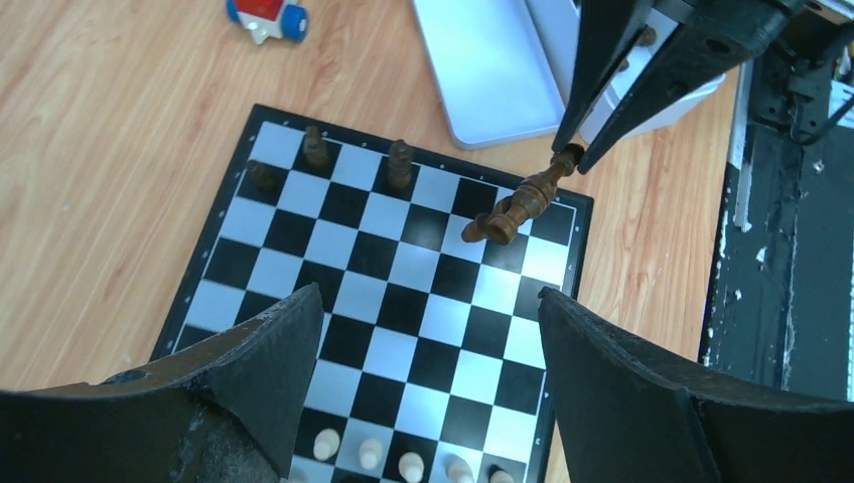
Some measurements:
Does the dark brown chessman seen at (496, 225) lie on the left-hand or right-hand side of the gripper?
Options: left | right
right
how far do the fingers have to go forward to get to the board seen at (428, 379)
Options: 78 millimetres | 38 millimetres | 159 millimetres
38 millimetres
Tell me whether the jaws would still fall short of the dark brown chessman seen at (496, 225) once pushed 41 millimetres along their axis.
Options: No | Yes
Yes
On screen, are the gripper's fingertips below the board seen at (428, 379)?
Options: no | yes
no
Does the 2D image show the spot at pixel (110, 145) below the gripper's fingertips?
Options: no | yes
no
